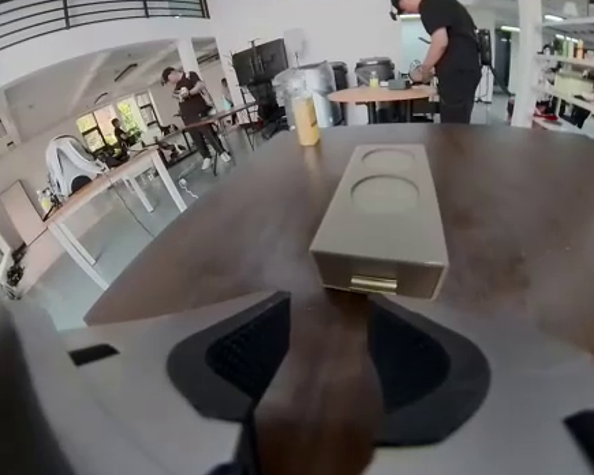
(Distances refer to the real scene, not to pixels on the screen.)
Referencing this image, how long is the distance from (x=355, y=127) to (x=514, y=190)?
1.660 feet

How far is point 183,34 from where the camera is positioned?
8.572 ft

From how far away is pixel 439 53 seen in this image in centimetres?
77.1

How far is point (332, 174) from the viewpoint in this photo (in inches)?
16.19

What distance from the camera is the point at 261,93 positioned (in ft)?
10.26

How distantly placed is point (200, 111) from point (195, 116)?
0.09 m

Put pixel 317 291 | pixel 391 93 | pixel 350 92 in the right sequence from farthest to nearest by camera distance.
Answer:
pixel 350 92
pixel 391 93
pixel 317 291

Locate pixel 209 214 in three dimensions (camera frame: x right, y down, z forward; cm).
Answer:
(-17.6, -4.1, 40.4)

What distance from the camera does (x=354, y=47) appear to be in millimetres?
2375

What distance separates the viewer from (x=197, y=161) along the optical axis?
11.481ft

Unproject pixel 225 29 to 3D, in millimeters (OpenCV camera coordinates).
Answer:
(-1665, -4188, 2904)

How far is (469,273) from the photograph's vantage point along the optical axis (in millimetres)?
188

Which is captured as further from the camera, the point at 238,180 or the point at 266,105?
the point at 266,105

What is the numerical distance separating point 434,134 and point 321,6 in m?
3.83

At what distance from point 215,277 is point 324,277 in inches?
6.20

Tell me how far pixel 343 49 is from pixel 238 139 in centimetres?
268.7

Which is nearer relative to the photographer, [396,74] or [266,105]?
[396,74]

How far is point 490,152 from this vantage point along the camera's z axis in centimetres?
32.7

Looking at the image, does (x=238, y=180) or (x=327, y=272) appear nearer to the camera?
(x=327, y=272)

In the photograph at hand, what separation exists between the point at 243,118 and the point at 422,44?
4.96 meters

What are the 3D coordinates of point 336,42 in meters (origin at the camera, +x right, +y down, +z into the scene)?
(0.577, -3.190, 2.436)

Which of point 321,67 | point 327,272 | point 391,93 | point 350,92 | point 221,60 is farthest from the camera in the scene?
point 221,60

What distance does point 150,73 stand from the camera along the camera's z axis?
4.12 meters
